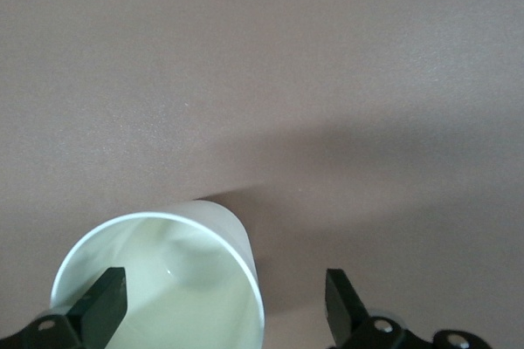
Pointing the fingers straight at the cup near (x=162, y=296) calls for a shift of 36mm to the left and 13mm down.
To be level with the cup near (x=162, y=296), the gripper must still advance 17mm.
